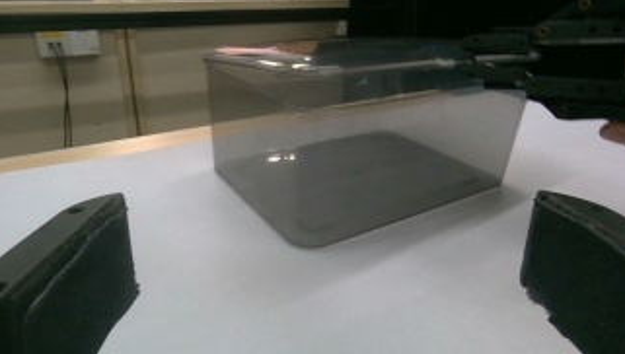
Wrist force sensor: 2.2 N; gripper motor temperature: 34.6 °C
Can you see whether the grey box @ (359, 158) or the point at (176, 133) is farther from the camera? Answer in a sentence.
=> Of the pair the grey box @ (359, 158) and the point at (176, 133), the one farther out is the point at (176, 133).
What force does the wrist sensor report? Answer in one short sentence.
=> The wrist sensor reports a force of 2.2 N.
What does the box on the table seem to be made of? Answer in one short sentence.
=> It seems to be made of see-through plastic.
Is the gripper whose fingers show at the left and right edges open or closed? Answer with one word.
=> Open
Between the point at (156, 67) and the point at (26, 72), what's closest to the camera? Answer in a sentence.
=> Of the point at (156, 67) and the point at (26, 72), the one in front from the camera's view is the point at (26, 72).
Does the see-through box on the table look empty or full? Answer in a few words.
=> It looks empty.
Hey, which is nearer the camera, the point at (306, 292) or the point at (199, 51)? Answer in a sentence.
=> Between the point at (199, 51) and the point at (306, 292), the nearer to the camera turns out to be the point at (306, 292).
